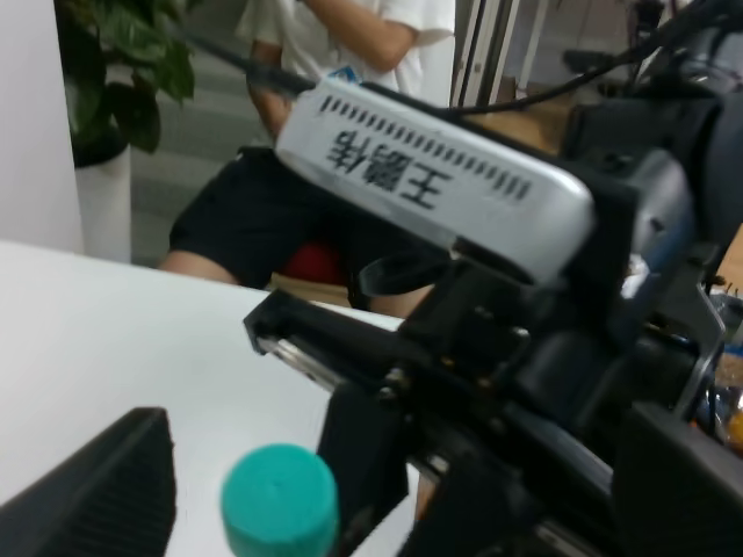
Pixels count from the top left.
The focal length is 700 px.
How distant is the teal cap at (264, 482) from the gripper fingertips in inches? Roughly 0.9 inches.
